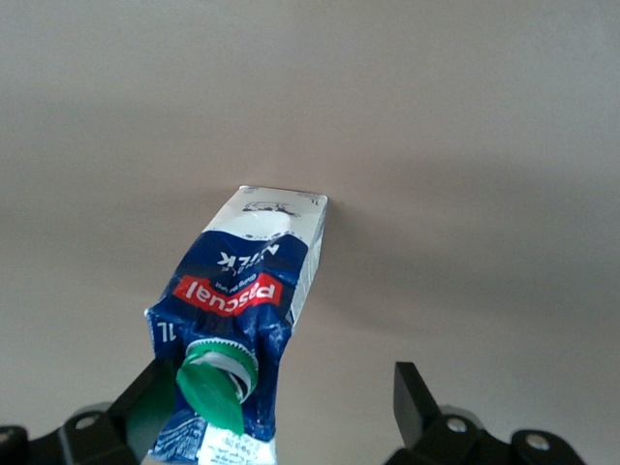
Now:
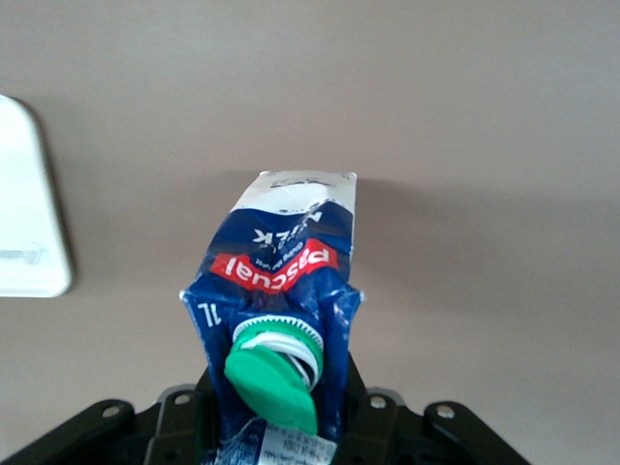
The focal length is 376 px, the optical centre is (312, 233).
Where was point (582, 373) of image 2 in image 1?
[454, 393]
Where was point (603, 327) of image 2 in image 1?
[475, 348]
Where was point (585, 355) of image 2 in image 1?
[457, 375]
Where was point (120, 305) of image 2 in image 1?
out of view
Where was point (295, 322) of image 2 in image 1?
moved
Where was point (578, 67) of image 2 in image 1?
[440, 45]
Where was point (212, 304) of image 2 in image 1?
moved
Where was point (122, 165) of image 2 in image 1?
out of view
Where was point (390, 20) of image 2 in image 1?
out of view
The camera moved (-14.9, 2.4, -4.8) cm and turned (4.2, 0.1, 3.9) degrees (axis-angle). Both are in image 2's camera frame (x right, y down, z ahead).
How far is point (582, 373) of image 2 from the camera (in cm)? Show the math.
In image 1: (454, 393)
Lens distortion: small
With the camera's turn undone = (454, 393) rotated by (-4.2, -0.1, -3.9) degrees = (470, 416)
Parallax in x = 470 - 582 = -112 px
Pixels from centre = 470 - 312 = 158 px
Depth = (focal length * move right - pixels from centre * move ahead) / parallax = (376 * (-14.9) - 158 * (-4.8)) / (-112) = (-5602.4 - (-758.4)) / (-112) = -4844 / (-112) = 43.2 cm
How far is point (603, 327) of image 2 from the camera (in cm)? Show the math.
In image 1: (475, 348)
Lens distortion: small
With the camera's turn undone = (475, 348) rotated by (-4.2, -0.1, -3.9) degrees = (487, 367)
Parallax in x = 487 - 603 = -116 px
Pixels from centre = 487 - 312 = 175 px
Depth = (focal length * move right - pixels from centre * move ahead) / parallax = (376 * (-14.9) - 175 * (-4.8)) / (-116) = (-5602.4 - (-840)) / (-116) = -4762.4 / (-116) = 41.1 cm
